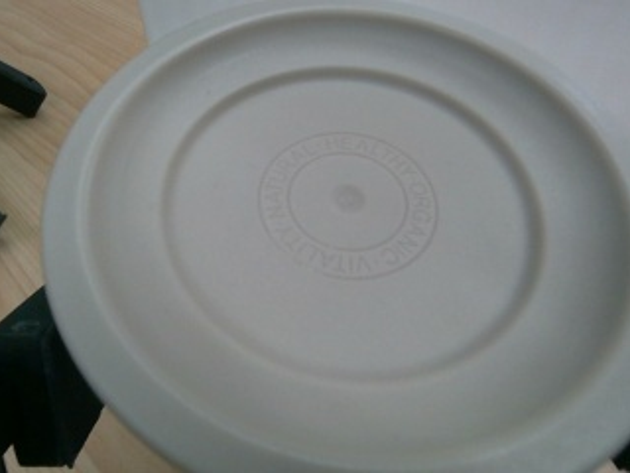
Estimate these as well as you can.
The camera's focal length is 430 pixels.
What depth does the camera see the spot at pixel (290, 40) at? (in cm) 9.2 centimetres, roughly.
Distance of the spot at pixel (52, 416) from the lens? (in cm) Close to 6.4 centimetres.
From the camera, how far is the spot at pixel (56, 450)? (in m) It's about 0.065 metres away.
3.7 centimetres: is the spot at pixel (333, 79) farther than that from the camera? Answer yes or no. Yes
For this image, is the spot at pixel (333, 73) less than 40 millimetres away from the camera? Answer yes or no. No
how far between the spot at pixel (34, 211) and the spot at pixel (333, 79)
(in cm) Roughly 19.4 centimetres in a straight line.
